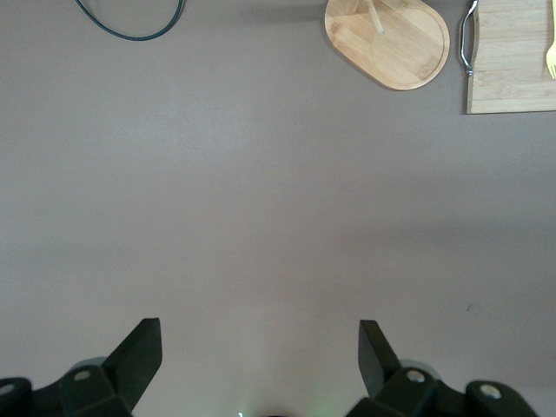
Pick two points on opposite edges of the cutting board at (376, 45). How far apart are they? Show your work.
Real size ≈ 19.0 cm
Opposite edges: (333, 45), (448, 45)
Size in pixels = 448 − 333 = 115 px
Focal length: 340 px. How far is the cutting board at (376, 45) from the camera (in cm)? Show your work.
Depth = focal length × real size / size in pixels = 340 × 19.0 / 115 = 56.2 cm
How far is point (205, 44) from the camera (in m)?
0.585
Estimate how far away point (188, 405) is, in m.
0.724
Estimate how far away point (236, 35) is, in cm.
57.8
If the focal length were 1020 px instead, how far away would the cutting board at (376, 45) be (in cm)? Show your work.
Depth = focal length × real size / size in pixels = 1020 × 19.0 / 115 = 168.5 cm
